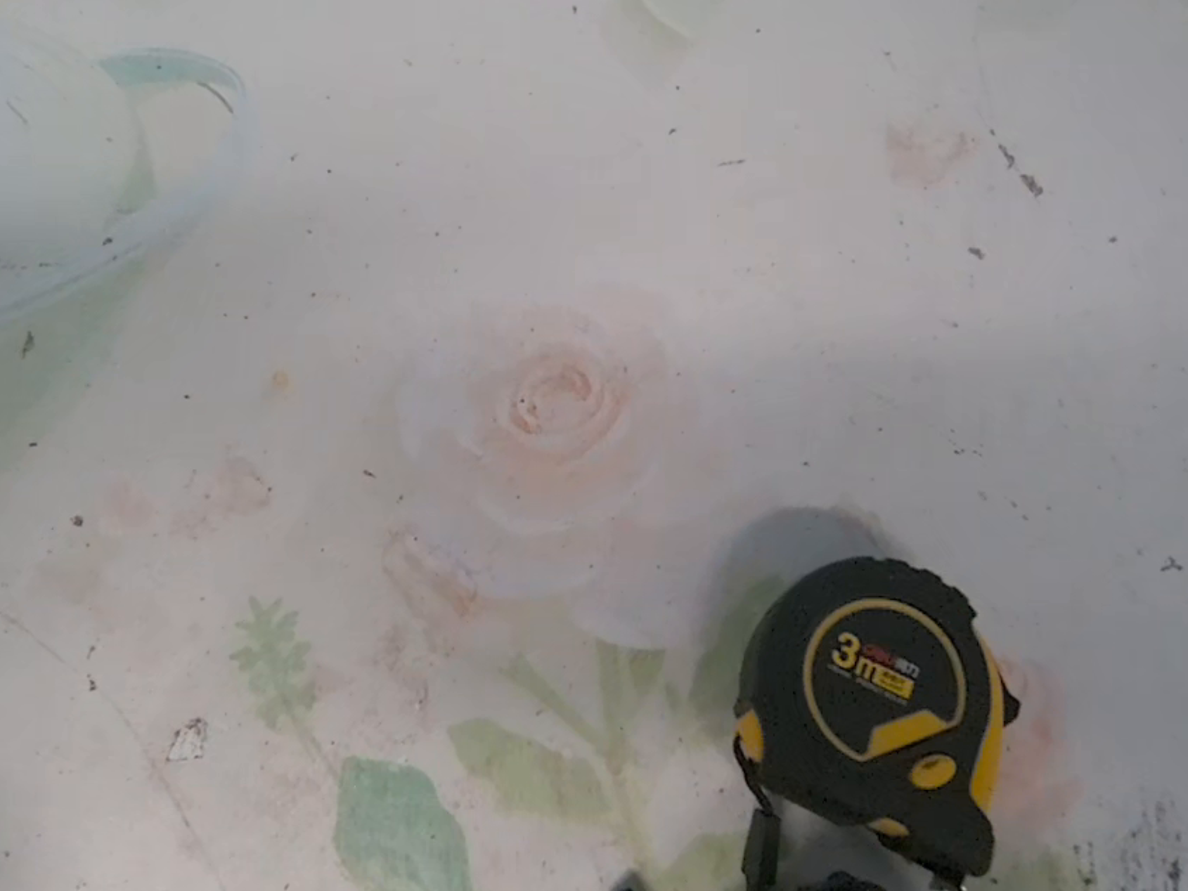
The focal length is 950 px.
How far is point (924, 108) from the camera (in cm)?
33.1
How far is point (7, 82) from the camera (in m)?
0.347
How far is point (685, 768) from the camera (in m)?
0.262
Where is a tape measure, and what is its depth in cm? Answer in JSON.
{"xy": [873, 700], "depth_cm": 23.2}
